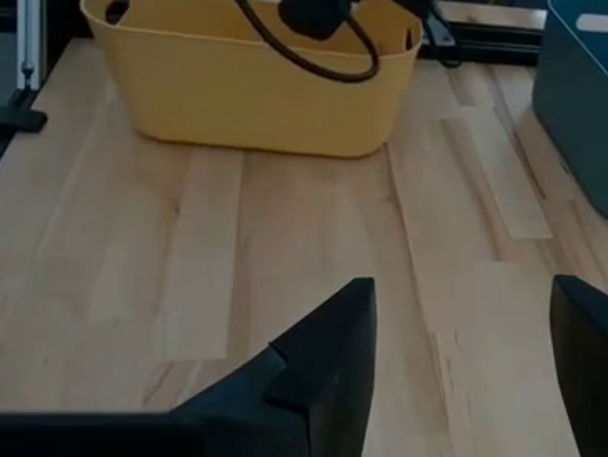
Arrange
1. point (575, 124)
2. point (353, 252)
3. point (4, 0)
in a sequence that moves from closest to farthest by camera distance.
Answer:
1. point (353, 252)
2. point (575, 124)
3. point (4, 0)

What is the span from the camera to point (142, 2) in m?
0.57

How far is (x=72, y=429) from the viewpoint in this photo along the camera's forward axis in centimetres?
4.0

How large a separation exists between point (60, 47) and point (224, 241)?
0.33 m

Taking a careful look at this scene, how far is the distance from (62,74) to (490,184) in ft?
1.46

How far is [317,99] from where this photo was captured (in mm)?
466

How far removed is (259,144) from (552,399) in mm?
328

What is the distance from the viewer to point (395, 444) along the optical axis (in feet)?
1.08

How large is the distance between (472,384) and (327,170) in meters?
0.23

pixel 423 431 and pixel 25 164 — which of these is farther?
pixel 25 164

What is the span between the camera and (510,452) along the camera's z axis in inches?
12.77

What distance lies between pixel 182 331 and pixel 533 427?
0.788ft

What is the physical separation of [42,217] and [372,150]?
0.904 feet

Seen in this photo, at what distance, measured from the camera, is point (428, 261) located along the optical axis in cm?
43.1

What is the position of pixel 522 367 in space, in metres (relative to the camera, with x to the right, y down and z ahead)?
(0.153, 0.098, 0.365)

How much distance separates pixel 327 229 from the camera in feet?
1.49

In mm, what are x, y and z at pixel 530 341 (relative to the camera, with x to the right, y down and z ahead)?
(166, 83, 380)

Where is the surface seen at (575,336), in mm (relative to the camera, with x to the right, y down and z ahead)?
(44, 18, 82)

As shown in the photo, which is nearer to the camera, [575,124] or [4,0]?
[575,124]

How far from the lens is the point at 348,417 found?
0.08 meters

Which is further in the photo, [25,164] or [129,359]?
[25,164]

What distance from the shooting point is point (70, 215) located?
0.46 m

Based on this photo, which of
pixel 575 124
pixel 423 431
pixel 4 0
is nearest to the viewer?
pixel 423 431
